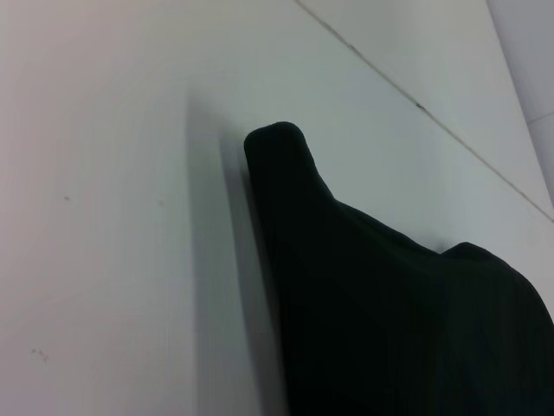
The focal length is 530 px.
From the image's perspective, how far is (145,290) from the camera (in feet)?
0.56

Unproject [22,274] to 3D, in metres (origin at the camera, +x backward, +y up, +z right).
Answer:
(-0.141, -0.017, -0.066)

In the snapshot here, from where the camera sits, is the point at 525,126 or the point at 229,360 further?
the point at 525,126

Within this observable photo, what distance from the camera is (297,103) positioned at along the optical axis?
0.29m

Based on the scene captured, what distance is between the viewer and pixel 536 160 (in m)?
0.80

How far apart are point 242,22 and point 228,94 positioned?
5.5 centimetres

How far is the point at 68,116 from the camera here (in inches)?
6.68

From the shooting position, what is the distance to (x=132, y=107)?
0.631 feet

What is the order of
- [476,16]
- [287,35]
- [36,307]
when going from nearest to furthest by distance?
1. [36,307]
2. [287,35]
3. [476,16]

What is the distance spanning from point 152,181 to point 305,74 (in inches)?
6.12

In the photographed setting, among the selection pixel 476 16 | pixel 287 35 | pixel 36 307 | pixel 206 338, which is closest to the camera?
pixel 36 307

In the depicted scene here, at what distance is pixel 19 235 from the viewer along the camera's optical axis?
0.473ft

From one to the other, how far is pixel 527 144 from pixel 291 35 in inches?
23.46

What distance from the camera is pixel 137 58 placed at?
203 mm

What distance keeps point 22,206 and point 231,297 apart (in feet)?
0.27

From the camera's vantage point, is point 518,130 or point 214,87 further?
point 518,130

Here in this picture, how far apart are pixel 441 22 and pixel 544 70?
32.0 cm

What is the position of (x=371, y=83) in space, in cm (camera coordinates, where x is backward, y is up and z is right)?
(-39.0, 9.4, 7.4)

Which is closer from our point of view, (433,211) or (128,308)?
(128,308)

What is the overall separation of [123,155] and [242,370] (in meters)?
0.09

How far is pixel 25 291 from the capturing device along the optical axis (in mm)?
140

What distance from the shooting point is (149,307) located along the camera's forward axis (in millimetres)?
169

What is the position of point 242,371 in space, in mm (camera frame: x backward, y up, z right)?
(-190, -58, -10)
